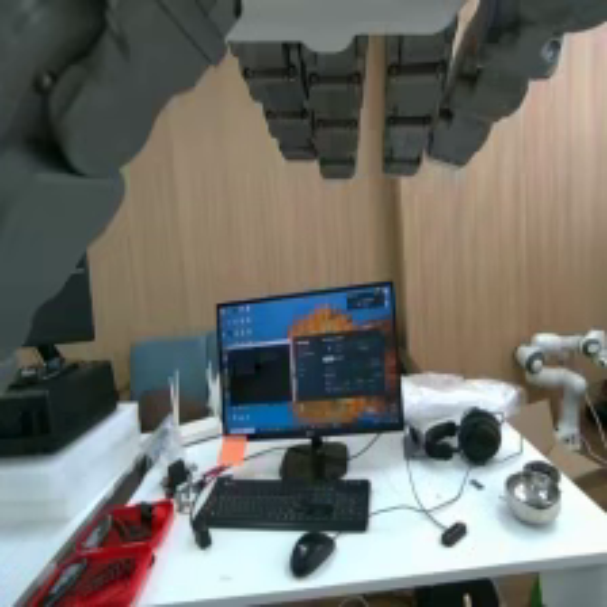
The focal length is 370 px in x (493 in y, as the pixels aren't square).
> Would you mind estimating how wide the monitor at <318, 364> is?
roughly 0.523 m
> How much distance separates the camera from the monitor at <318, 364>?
roughly 1.099 m
